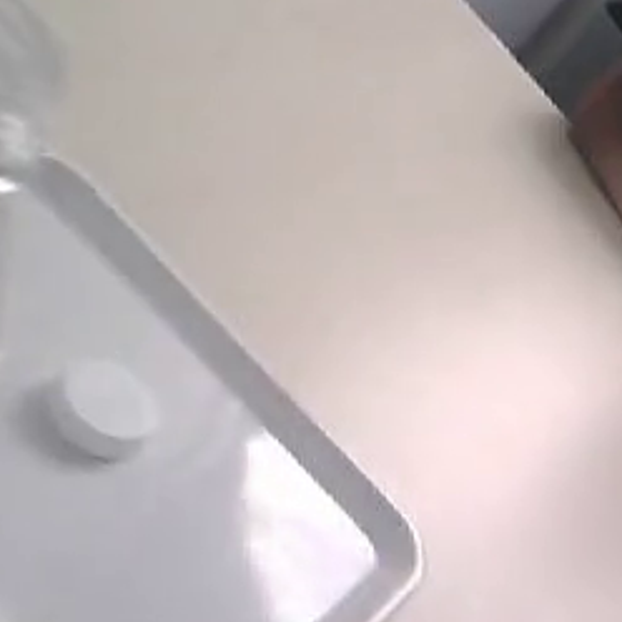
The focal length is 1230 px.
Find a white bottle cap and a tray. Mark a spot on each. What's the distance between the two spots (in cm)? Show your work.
White bottle cap: pixel (106, 412), depth ≈ 46.3 cm
Tray: pixel (171, 593), depth ≈ 44.4 cm
Offset in the image plane ≈ 7.1 cm
Depth offset = 46.3 − 44.4 = 1.9 cm
Straight-line distance = √(offset in the image plane² + depth offset²) = √(7.1² + 1.9²) = 7.3 cm
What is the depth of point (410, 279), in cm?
68.2
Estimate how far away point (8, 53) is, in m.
0.211
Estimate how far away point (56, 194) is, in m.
0.533
